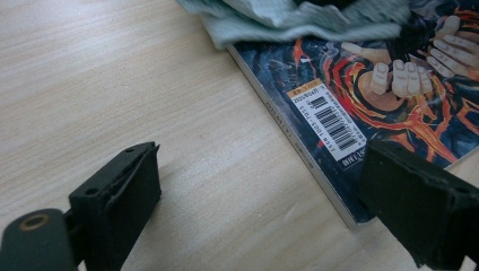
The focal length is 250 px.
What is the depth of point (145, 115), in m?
0.12
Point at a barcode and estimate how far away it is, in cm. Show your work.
Pixel: (340, 132)
Opposite edges: (322, 110), (350, 146)
Size in pixels = sqrt((350 - 322)^2 + (146 - 110)^2) = 46 px
True size: about 2.0 cm
Depth = focal length * true size / size in pixels = 250 * 2.0 / 46 = 10.9 cm
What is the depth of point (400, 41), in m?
0.14
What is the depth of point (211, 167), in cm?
10.6
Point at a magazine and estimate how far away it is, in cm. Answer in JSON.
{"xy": [390, 90], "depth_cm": 12.2}
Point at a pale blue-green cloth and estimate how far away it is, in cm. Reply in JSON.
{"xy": [238, 19], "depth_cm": 13.0}
